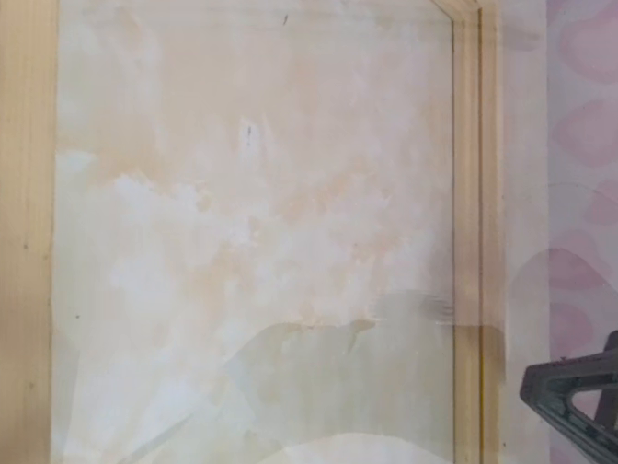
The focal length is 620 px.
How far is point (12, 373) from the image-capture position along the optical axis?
0.098 m

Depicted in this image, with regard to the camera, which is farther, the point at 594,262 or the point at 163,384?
the point at 594,262

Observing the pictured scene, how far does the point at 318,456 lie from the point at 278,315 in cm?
5.8

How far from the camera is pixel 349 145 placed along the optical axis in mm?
269

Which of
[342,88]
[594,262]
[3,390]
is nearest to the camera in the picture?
[3,390]

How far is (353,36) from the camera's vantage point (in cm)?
27.6

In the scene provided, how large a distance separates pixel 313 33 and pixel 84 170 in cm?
12.9

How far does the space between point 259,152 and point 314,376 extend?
0.081 metres

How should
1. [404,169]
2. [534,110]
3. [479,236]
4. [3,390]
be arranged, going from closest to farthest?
1. [3,390]
2. [404,169]
3. [479,236]
4. [534,110]

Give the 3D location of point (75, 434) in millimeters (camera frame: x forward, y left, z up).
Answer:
(134, 53, -44)

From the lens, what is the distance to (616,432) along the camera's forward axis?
1.093 feet

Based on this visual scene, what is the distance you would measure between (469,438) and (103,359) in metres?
0.278

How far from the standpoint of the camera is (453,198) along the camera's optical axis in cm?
38.8

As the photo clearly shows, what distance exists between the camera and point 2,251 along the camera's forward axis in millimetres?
97

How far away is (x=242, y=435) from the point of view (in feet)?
0.637

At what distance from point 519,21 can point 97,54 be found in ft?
1.486

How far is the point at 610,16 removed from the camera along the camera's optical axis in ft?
2.195

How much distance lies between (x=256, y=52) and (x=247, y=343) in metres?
0.088

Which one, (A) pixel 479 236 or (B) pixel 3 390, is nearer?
(B) pixel 3 390

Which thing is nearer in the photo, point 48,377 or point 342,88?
point 48,377

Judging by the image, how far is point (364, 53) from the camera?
28.5 cm

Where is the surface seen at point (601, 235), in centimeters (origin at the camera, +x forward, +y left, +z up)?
(66.0, -24.4, -0.5)

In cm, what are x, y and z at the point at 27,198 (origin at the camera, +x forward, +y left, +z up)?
(10.3, 5.0, 0.6)
